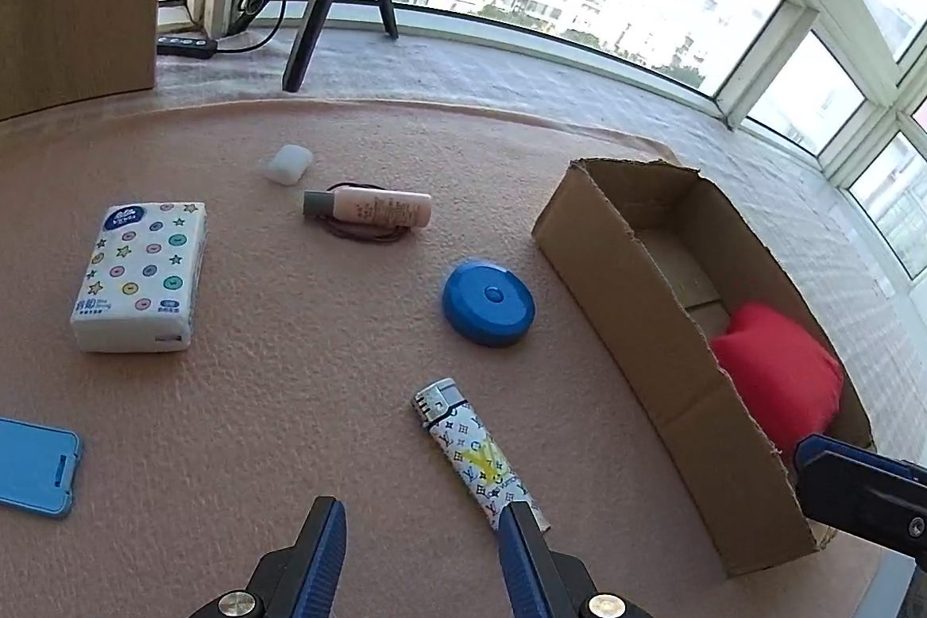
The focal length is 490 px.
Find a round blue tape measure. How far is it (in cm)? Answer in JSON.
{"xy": [489, 303], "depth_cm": 24.8}
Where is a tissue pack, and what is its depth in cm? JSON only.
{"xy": [140, 276], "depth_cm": 18.0}
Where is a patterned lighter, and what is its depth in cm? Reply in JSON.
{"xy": [480, 457], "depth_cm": 20.6}
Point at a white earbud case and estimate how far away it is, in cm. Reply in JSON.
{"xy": [287, 164], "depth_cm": 26.4}
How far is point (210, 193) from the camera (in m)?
0.251
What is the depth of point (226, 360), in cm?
20.5
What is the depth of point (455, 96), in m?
0.393
